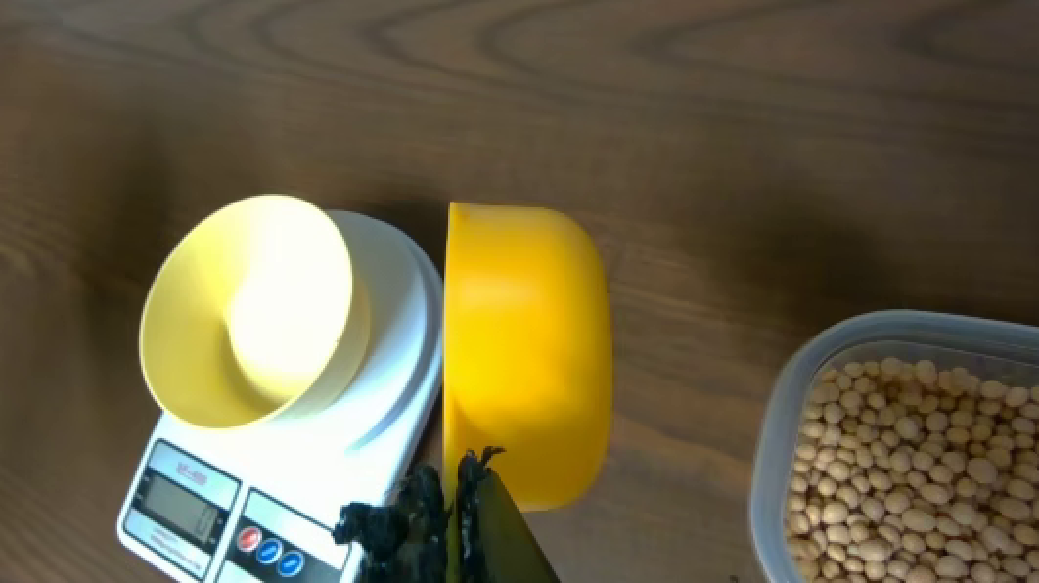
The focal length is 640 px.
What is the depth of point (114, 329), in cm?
43.9
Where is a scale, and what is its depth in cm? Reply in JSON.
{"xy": [239, 493], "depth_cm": 33.6}
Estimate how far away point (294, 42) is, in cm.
49.2
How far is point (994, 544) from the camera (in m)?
0.200
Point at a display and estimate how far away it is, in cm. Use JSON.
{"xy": [171, 503], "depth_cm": 35.0}
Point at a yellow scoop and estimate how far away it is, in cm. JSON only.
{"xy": [527, 362], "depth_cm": 11.0}
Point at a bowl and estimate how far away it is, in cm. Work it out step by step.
Position in the image: (253, 333)
Edges: (229, 205), (270, 417)
Apparent size = √((270 − 229)² + (417 − 205)²) = 216 px
True size ≈ 11.0 cm
Distance = focal length × true size ÷ apparent size = 640 × 11.0 ÷ 216 = 32.6 cm
